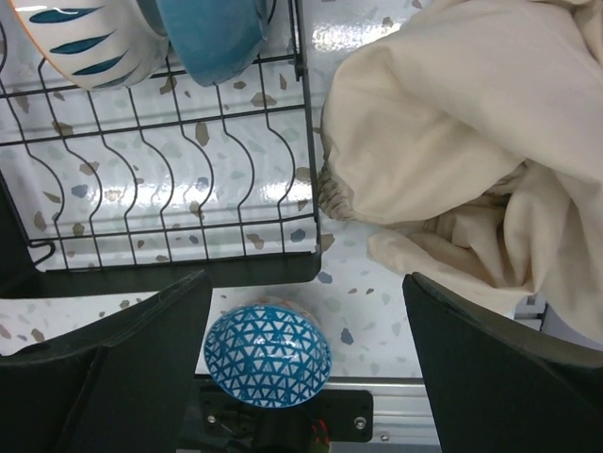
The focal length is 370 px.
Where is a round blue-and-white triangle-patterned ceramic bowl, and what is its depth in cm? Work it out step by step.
Position in the image: (268, 358)
Edge pixels: (251, 305), (285, 407)
Size in pixels = √((285 − 251)² + (407 − 305)²) = 108 px
Physical size ≈ 10.8 cm
Depth = focal length × physical size / size in pixels = 370 × 10.8 / 108 = 37.0 cm
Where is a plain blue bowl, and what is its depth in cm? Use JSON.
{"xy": [217, 35], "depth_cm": 20.4}
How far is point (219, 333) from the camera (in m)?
0.349
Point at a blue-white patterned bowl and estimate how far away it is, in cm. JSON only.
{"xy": [101, 42], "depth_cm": 20.5}
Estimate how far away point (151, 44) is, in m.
0.233
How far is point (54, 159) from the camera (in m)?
0.341
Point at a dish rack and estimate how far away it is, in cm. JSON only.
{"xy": [147, 184], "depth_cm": 34.4}
